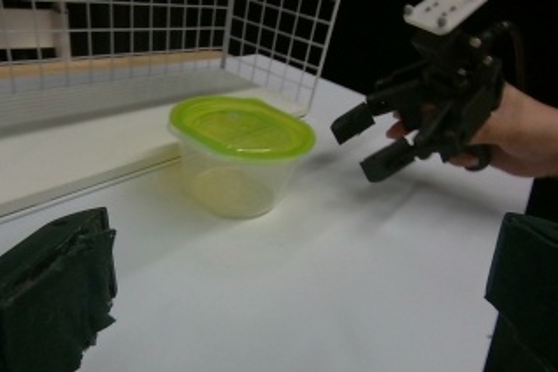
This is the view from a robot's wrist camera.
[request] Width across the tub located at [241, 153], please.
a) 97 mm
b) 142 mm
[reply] a
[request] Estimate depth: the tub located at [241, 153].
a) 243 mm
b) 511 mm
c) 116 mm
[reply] a
